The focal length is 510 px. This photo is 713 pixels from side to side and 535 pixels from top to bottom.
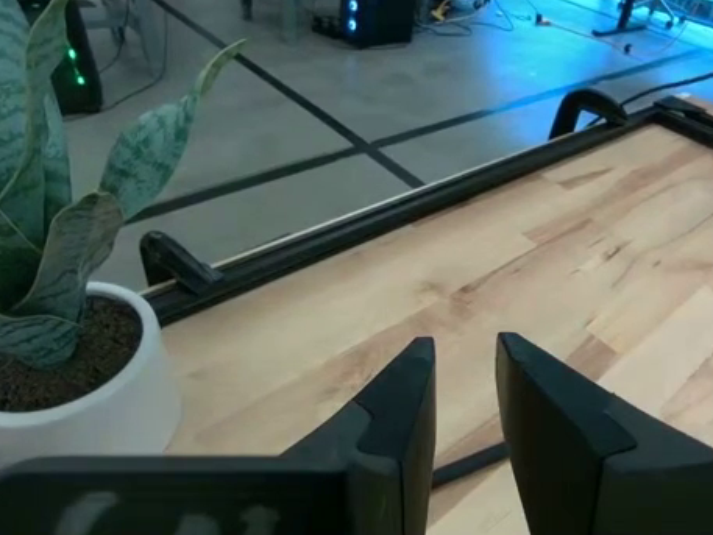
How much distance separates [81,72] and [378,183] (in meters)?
1.443

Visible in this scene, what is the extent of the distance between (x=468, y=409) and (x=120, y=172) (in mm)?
249

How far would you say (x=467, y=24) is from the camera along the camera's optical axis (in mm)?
4054

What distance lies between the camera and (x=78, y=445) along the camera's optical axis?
0.262m

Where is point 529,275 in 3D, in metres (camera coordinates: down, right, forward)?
(0.007, 0.158, 0.446)

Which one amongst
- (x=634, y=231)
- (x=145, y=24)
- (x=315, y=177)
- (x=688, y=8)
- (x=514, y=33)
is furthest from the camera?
(x=688, y=8)

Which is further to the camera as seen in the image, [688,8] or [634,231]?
[688,8]

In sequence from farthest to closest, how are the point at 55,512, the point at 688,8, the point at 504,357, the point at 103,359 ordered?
the point at 688,8
the point at 103,359
the point at 504,357
the point at 55,512

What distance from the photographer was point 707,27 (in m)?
4.180

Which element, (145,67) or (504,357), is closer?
(504,357)

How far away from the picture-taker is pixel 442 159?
230.6 centimetres

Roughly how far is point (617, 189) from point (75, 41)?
2.499 metres

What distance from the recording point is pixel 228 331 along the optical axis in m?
0.385

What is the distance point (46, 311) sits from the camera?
0.779 feet

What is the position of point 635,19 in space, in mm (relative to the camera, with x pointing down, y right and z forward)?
(-2362, 2648, 4486)

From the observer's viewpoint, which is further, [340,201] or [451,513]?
[340,201]

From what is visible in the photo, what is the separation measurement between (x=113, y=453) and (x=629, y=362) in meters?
0.351

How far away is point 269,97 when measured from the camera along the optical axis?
2.729 meters

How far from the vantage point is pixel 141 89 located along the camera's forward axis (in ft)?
8.898

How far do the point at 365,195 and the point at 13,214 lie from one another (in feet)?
6.119

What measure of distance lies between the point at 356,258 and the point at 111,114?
242.6 cm

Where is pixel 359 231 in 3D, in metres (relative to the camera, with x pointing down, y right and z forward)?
(-0.033, 0.004, 0.469)

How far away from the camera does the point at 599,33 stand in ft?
13.438
